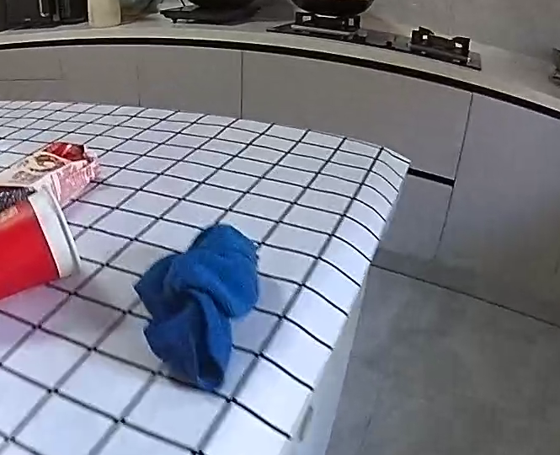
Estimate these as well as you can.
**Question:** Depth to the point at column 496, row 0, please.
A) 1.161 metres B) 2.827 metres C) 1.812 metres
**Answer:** C)

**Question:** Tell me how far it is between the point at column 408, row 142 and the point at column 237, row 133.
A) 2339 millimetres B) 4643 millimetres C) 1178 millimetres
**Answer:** C)

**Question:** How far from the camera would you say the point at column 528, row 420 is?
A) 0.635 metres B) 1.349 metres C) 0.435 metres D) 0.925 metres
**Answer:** B)

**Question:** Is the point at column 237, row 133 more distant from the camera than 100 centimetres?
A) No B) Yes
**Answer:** A)

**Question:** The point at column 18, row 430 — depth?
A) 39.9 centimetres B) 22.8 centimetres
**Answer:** B)

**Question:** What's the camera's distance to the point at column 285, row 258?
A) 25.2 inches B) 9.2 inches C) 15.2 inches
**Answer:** C)

